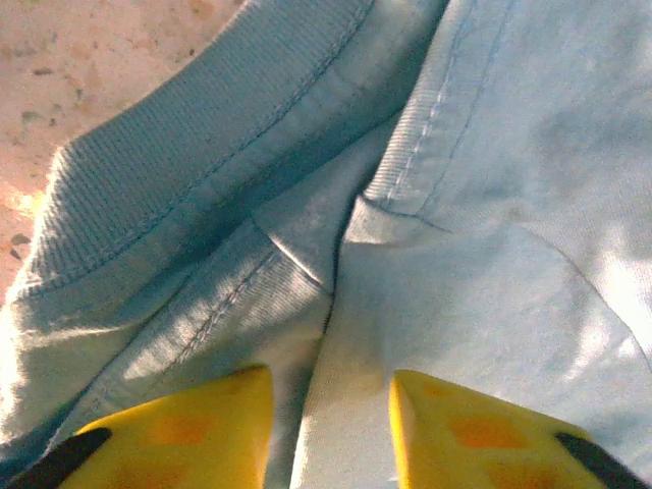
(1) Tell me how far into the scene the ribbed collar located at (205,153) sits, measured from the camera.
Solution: 7.4 cm
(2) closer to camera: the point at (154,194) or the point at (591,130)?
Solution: the point at (154,194)
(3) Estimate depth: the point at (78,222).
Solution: 6.7 cm
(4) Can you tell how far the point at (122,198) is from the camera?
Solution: 7.0 cm
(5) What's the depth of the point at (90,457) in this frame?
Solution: 5.6 cm
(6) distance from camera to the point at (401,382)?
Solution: 8.0 cm
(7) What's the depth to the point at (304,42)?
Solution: 7.4 cm
